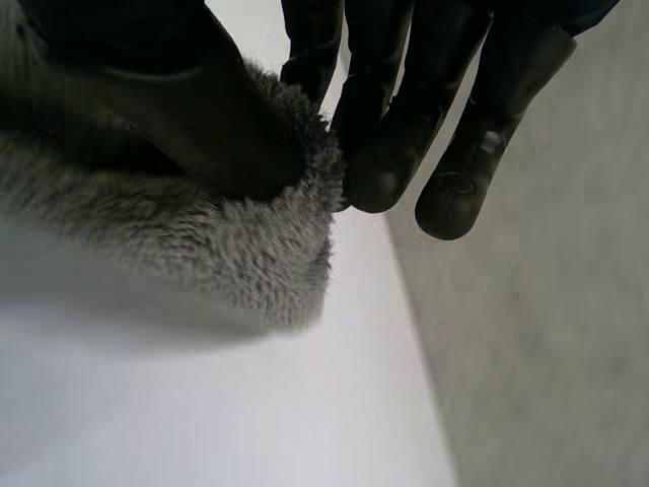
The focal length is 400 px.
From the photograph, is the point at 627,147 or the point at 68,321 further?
the point at 627,147

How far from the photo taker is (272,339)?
0.271m

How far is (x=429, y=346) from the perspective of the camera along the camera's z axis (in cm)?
63.9

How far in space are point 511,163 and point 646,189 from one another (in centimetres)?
16.4

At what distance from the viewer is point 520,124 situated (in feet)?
1.861

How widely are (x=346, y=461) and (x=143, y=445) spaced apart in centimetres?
19.9

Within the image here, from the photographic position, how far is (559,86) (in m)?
0.545

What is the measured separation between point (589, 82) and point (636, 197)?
16.4 cm

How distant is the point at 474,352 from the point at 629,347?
197 millimetres

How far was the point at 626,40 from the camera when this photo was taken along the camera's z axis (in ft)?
1.675

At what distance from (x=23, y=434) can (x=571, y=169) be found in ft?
2.055

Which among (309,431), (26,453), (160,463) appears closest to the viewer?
(26,453)

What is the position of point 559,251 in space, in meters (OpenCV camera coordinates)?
(0.333, 0.015, 0.555)

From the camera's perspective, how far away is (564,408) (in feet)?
1.845

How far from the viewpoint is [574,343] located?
21.77 inches

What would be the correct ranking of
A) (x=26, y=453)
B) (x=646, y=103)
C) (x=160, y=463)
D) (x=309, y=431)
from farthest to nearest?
(x=646, y=103) → (x=309, y=431) → (x=160, y=463) → (x=26, y=453)

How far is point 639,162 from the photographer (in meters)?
0.511

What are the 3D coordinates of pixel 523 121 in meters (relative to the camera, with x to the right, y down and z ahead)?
(0.289, -0.170, 0.566)

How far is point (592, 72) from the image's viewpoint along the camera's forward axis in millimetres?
527

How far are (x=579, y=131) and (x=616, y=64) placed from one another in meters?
0.091

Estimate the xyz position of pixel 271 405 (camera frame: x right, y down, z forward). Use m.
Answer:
(-0.032, 0.106, 0.255)

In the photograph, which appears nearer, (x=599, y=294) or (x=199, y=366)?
(x=199, y=366)
